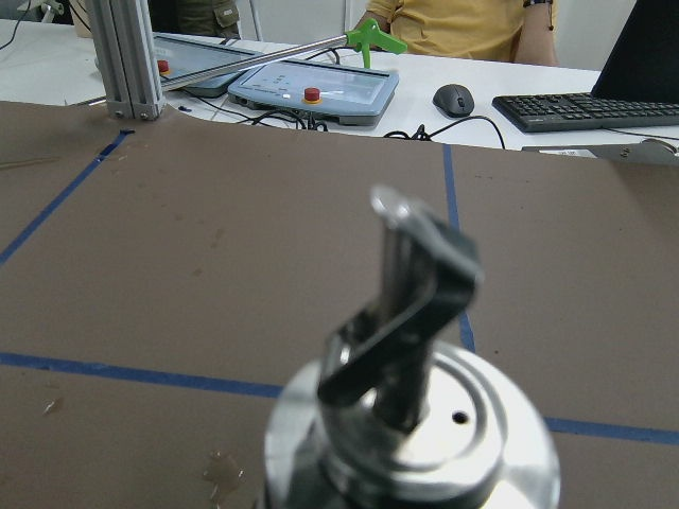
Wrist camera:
- range to the surface at (385, 477): 0.15m.
- camera range to the surface at (11, 316): 0.37m.
- range delta the surface at (37, 203) minus the surface at (466, 241): 0.34m.
- camera-to-surface at (484, 94) distance: 1.05m.
- the surface at (421, 328) distance from the surface at (385, 477): 0.05m.
- the surface at (421, 328) observed depth: 0.15m.
- depth of the surface at (542, 159): 0.62m.
- distance between the surface at (37, 203) and the surface at (542, 159): 0.58m.
